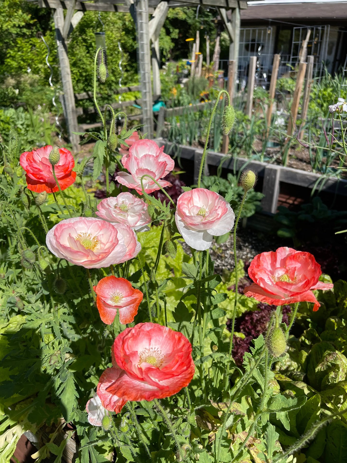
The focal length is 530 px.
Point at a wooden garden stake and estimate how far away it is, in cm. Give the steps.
Position in the image: (232, 95)
Opposite edges: (224, 153), (233, 59)
Size in pixels = sqrt((233 - 224)^2 + (153 - 59)^2) = 94 px
Physical size ≈ 87.2 cm
Depth = focal length * physical size / size in pixels = 530 * 87.2 / 94 = 491.7 cm
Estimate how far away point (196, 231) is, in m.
2.153
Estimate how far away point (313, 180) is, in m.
4.154
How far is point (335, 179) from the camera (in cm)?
407.3
